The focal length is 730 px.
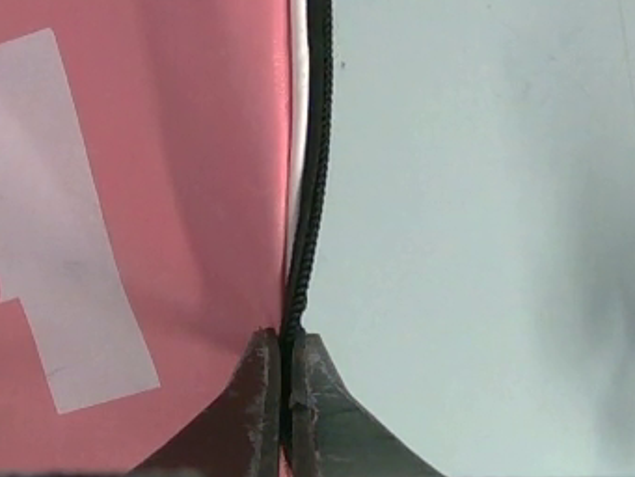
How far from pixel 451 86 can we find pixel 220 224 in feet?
0.515

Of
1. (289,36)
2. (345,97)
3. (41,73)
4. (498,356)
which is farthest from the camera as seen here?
(498,356)

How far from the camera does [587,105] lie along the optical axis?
0.325 metres

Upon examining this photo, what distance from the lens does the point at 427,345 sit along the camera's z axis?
282 mm

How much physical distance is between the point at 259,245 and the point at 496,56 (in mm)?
190

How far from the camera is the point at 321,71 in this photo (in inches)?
5.52

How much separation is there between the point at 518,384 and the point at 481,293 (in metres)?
0.044

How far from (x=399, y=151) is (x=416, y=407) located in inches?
3.85

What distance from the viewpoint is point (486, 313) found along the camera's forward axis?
296mm

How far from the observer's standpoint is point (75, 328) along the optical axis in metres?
0.176

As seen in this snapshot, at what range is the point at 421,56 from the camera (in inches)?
11.10

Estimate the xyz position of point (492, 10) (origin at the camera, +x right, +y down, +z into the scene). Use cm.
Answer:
(7.1, -9.2, 29.9)

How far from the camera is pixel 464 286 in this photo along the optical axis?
291mm

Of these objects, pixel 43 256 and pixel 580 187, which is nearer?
pixel 43 256

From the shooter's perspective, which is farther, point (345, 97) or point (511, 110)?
point (511, 110)

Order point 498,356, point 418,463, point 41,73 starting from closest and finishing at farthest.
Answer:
point 418,463 → point 41,73 → point 498,356

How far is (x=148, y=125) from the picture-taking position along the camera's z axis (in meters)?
0.169

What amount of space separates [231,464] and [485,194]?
232 mm

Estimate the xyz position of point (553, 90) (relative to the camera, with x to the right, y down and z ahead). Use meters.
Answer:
(0.101, -0.063, 0.316)

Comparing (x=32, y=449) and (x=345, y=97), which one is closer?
(x=32, y=449)

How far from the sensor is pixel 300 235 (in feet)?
0.451

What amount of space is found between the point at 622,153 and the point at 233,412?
0.287 metres

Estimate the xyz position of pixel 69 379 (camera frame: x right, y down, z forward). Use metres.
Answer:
(-0.061, 0.035, 0.176)
